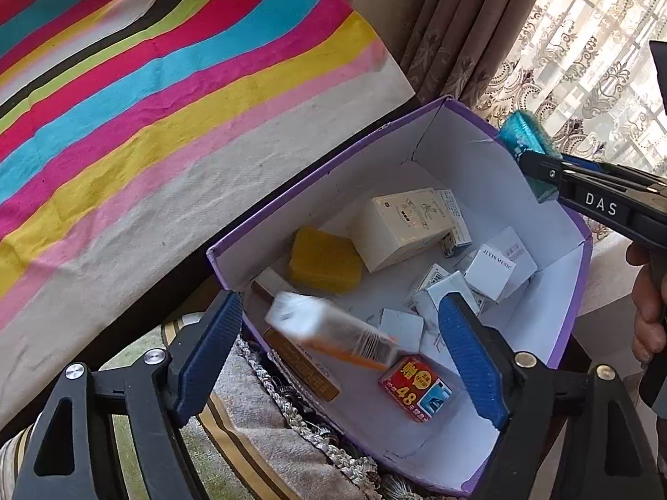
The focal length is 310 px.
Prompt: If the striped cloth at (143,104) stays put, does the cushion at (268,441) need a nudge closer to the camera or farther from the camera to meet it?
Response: Farther.

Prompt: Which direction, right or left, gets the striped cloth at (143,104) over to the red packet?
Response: Right.

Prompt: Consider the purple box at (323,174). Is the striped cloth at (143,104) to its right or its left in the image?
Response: Left.

